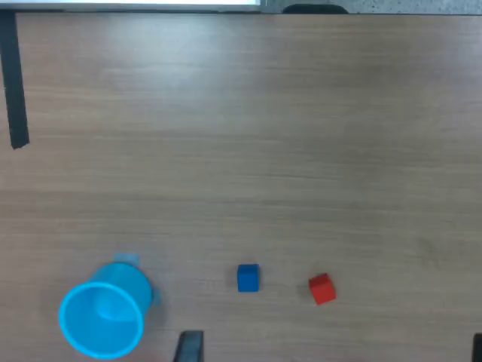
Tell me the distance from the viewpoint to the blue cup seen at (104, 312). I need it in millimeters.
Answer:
611mm
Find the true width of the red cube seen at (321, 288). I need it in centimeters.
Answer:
2.9cm
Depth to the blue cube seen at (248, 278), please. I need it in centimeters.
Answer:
56.3cm
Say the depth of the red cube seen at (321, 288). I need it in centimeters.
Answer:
56.2cm
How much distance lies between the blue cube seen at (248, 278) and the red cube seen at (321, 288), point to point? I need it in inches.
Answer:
3.6in
